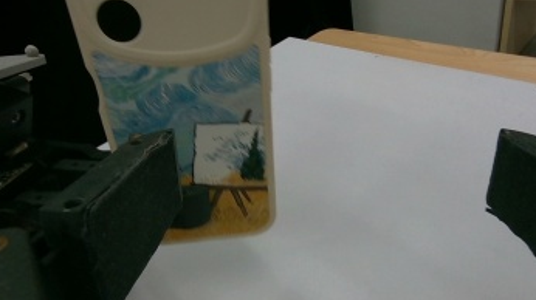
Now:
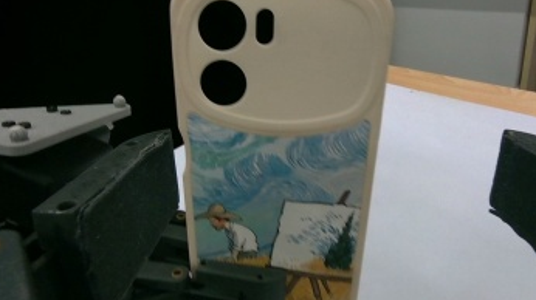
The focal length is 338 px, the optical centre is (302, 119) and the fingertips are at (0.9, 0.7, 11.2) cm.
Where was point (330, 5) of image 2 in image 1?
out of view
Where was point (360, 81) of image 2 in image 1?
[243, 10]
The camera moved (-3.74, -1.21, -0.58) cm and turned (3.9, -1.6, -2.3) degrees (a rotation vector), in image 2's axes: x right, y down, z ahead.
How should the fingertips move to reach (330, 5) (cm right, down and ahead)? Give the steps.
Same point in image 1: out of view, so can't triangulate
Depth ~ 11.6 cm
Right of the camera = (x - centre x) * depth / focal length = (330 - 302) * 11.6 / 338 = 1.0 cm
Down from the camera = (y - centre y) * depth / focal length = (5 - 119) * 11.6 / 338 = -3.9 cm
From the fingertips = (right, down, depth) - fingertips = (1.0, -3.9, 11.6) - (0.9, 0.7, 11.2) = (0.1, -4.6, 0.4) cm
Between the fingers? no
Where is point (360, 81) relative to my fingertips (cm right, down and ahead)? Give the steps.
Same point in image 1: (243, 10)
Lens distortion: small
Corrected for the turn = (243, 10) rotated by (-3.9, 1.6, 2.3) degrees = (258, 33)
Disparity in x = 258 - 360 = -102 px
Pixels from centre = 258 - 302 = -44 px
Depth = (focal length * move right - pixels from centre * move ahead) / disparity = (338 * (-3.74) - (-44) * (-0.58)) / (-102) = (-1264.12 - 25.52) / (-102) = -1289.64 / (-102) = 12.6 cm
Right of the camera = (x - centre x) * depth / focal length = (360 - 302) * 12.6 / 338 = 2.2 cm
Down from the camera = (y - centre y) * depth / focal length = (81 - 119) * 12.6 / 338 = -1.4 cm
From the fingertips = (right, down, depth) - fingertips = (2.2, -1.4, 12.6) - (0.9, 0.7, 11.2) = (1.3, -2.1, 1.4) cm
Between the fingers? no
